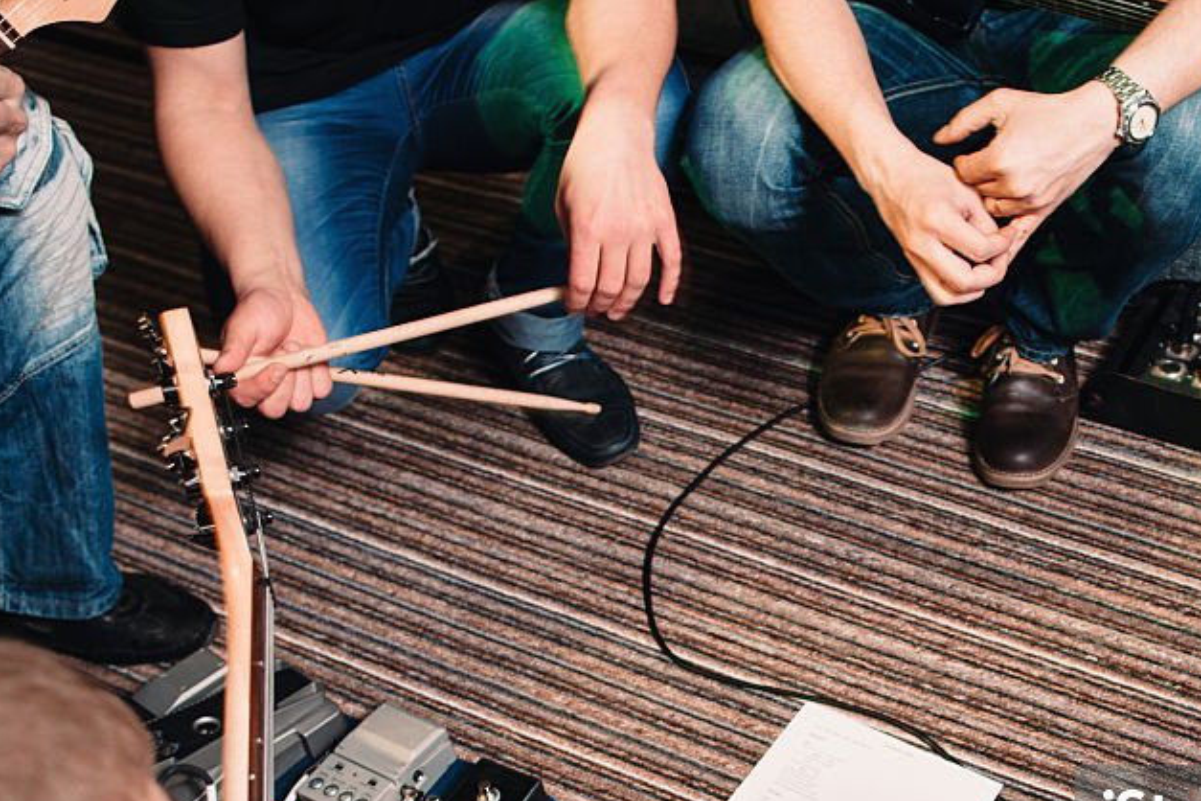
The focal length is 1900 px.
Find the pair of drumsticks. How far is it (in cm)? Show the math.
Location: (410, 380)
Opposite edges: (129, 395), (590, 403)
Apparent span = √((590 − 129)² + (403 − 395)²) = 461 px
True span ≈ 39.8 cm
Depth = focal length × true span ÷ apparent span = 1900 × 39.8 ÷ 461 = 164.0 cm
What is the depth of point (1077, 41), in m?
1.923
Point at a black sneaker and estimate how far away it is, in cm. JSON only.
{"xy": [102, 635], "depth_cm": 182.3}
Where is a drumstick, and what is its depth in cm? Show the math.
Location: (414, 389)
Opposite edges: (136, 389), (600, 409)
Apparent span = √((600 − 136)² + (409 − 389)²) = 464 px
True span ≈ 40.0 cm
Depth = focal length × true span ÷ apparent span = 1900 × 40.0 ÷ 464 = 163.8 cm
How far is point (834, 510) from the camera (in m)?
2.001
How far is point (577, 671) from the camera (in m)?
1.857
